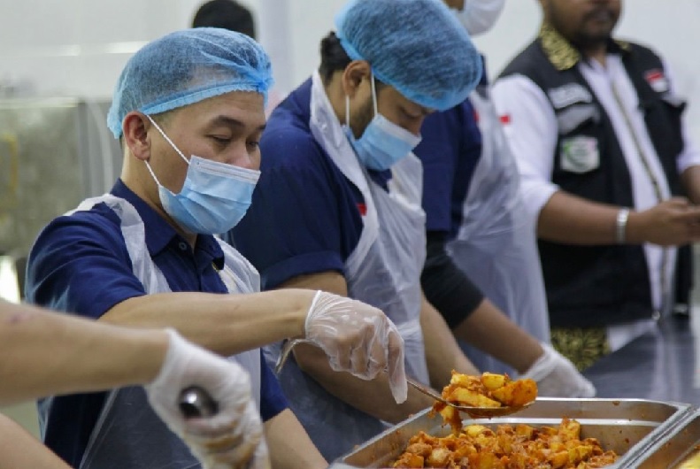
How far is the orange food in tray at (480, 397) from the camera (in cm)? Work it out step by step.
Edges: (441, 394), (536, 397)
True size ≈ 12.0 cm
Size in pixels = √((536 - 441)² + (397 - 394)²) = 95 px
Focal length ≈ 2060 px
Depth = focal length × true size / size in pixels = 2060 × 12.0 / 95 = 260.2 cm
